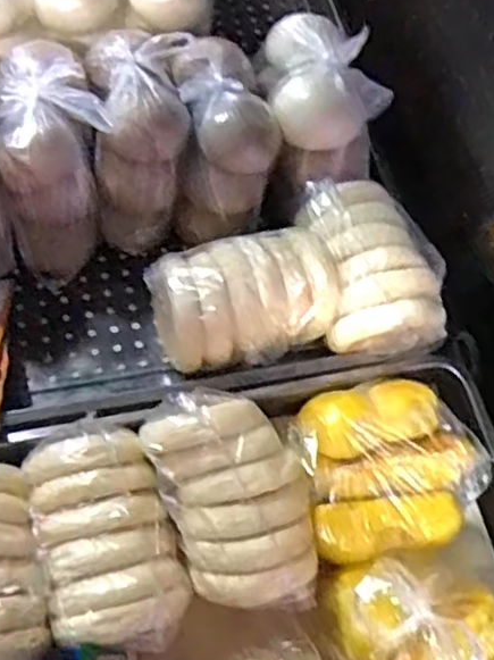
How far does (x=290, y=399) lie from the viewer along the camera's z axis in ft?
2.54

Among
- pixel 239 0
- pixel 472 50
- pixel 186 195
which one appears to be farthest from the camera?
pixel 472 50

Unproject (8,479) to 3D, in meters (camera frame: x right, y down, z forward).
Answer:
(-0.212, 0.132, 0.643)

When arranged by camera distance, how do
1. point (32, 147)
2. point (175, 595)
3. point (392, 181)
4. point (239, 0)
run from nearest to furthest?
point (175, 595) < point (32, 147) < point (239, 0) < point (392, 181)

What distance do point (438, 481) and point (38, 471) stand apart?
377 mm

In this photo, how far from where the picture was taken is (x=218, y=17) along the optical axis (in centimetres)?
101.3

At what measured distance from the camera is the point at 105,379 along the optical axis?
0.79 m

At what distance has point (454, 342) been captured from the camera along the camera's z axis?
152.7 cm

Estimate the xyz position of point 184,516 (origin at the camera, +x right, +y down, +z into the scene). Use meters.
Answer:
(-0.057, 0.165, 0.659)

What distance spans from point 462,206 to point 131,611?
1117 mm

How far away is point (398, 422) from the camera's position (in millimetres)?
729

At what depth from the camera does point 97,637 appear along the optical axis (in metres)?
0.59

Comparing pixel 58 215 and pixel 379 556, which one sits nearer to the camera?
pixel 379 556

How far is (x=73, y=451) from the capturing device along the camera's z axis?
641 millimetres

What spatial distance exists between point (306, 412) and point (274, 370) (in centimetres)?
5.5

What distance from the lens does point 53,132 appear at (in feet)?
2.32

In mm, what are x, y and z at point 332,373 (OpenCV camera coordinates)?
(88, 44, 779)

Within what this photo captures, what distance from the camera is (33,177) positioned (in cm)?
72.2

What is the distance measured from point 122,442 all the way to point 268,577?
0.17 m

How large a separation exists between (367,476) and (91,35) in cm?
56.4

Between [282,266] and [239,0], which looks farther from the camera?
[239,0]

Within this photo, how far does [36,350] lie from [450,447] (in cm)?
44.1

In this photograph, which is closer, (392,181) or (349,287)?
(349,287)
